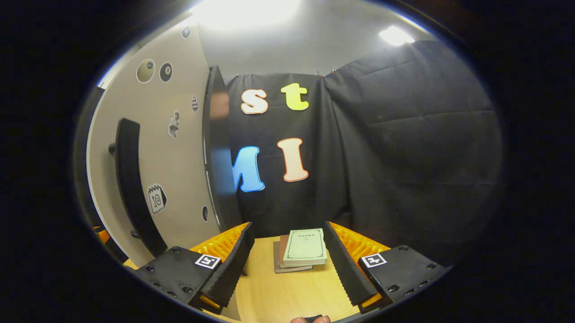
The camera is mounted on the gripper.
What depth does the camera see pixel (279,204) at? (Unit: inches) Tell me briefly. Estimated at 33.6 inches.
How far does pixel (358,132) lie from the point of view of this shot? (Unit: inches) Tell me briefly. 30.3 inches, roughly.
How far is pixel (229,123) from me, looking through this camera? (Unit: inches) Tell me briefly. 31.9 inches from the camera.
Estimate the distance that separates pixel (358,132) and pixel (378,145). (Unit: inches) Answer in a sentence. I get 6.4 inches.
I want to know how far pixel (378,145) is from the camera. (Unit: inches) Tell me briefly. Roughly 26.0 inches.
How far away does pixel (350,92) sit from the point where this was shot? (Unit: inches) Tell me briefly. 30.4 inches.
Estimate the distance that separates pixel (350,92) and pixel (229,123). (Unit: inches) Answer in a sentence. It's about 32.0 inches.
